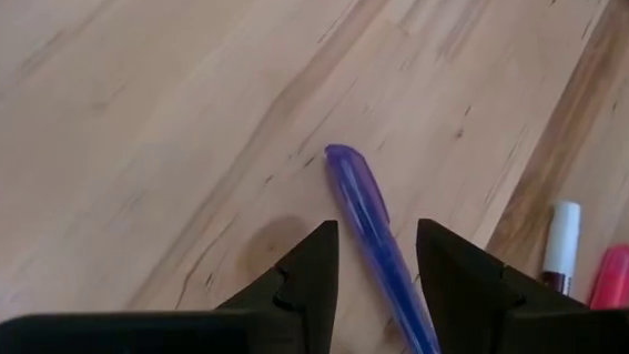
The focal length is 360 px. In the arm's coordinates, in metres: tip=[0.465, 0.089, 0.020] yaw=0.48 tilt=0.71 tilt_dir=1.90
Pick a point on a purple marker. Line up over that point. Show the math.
Purple marker: at (367, 216)
Going straight down, the gripper lands at: (373, 242)
Gap right in the picture ≈ -0.003 m
Gap up in the picture ≈ 0.008 m
Picture right, in the arm's axes = (cos(yaw), sin(yaw)) = (cos(0.48), sin(0.48)) = (0.887, 0.462)
Picture up, in the arm's axes = (-sin(yaw), cos(yaw)) = (-0.462, 0.887)
Move = gap right × picture right + gap up × picture up = -0.003 × (0.887, 0.462) + 0.008 × (-0.462, 0.887) = (-0.006, 0.006) m
New position = tip + move = (0.465, 0.089) + (-0.006, 0.006) = (0.459, 0.095) m
Length of the move = √((-0.006)² + 0.006²) = 0.008 m
Lined up to begin with (within 0.02 m)? 0.008 < 0.02, so yes
